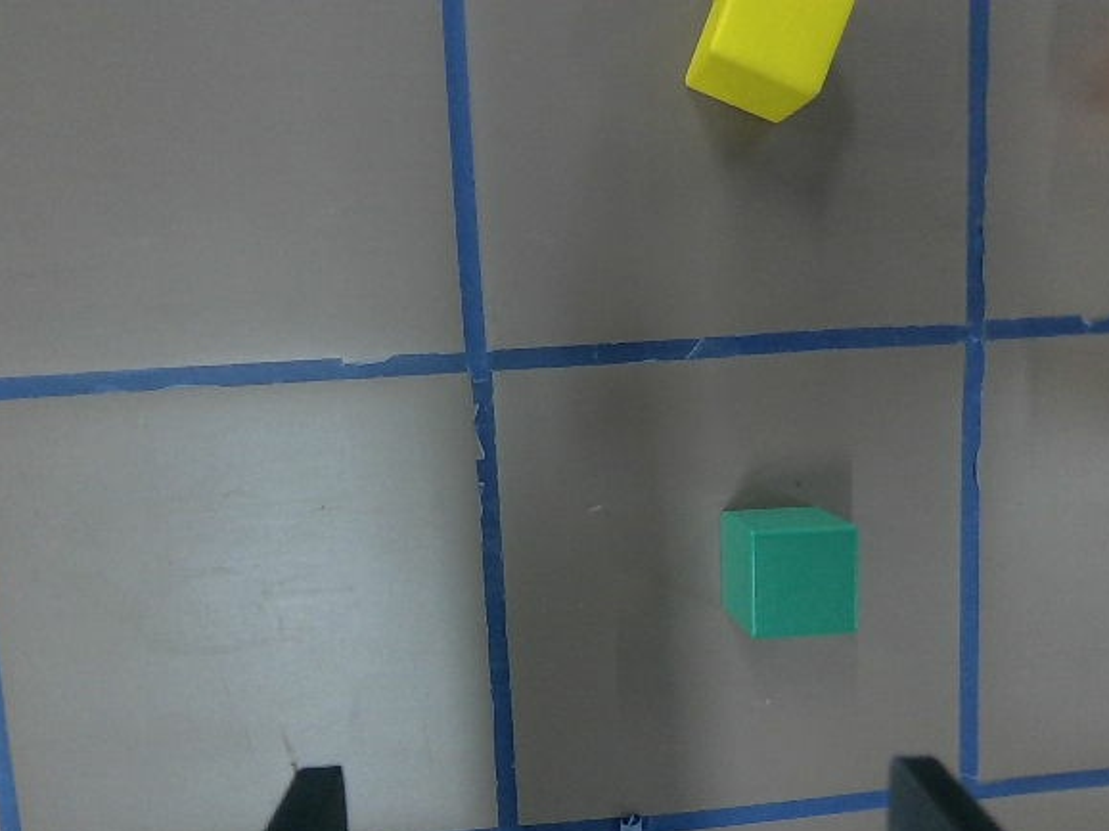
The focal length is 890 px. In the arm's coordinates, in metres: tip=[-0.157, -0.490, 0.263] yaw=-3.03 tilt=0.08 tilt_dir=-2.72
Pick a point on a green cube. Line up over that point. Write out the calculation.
Green cube: pixel (790, 556)
Where the gripper would land: (526, 533)
Error right in the picture ≈ 0.112 m
Error up in the picture ≈ -0.006 m
Picture right, in the arm's axes = (cos(yaw), sin(yaw)) = (cos(-3.03), sin(-3.03)) = (-0.994, -0.111)
Picture up, in the arm's axes = (-sin(yaw), cos(yaw)) = (0.111, -0.994)
Move = error right × picture right + error up × picture up = 0.112 × (-0.994, -0.111) + (-0.006) × (0.111, -0.994) = (-0.112, -0.006) m
Goal = tip + move = (-0.157, -0.490) + (-0.112, -0.006) = (-0.269, -0.496) m
Distance to move = √((-0.112)² + (-0.006)²) = 0.112 m
Lined up before moving (within 0.02 m)? 0.112 ≥ 0.02, so no
